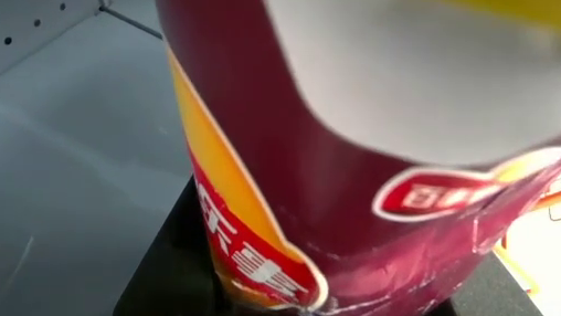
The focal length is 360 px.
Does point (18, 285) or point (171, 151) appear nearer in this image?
point (18, 285)

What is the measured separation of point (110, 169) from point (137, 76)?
0.277 feet

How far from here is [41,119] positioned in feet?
0.740

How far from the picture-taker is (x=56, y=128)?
0.224 m

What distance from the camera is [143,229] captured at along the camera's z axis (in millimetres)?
202

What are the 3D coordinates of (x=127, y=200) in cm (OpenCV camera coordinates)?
(-8.8, 2.5, 20.8)

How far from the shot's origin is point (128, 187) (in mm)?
213

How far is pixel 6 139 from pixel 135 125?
0.073 meters

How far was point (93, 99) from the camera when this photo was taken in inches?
9.65

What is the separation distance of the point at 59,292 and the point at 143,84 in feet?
0.490

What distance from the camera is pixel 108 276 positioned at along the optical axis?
0.184 m

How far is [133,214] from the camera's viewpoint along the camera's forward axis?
20.4 centimetres

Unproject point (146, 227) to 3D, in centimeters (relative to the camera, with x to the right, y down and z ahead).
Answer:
(-7.6, 3.9, 20.3)

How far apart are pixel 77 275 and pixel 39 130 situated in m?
0.097

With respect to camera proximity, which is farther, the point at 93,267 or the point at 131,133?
the point at 131,133

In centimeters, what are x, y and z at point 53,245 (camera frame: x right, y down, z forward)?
(-11.9, 4.6, 18.6)

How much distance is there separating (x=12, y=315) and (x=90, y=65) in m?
0.174

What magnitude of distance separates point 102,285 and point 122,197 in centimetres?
5.0

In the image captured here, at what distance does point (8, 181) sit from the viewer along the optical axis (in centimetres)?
20.0

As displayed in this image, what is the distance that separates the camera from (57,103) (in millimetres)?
236

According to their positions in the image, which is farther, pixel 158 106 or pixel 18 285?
pixel 158 106
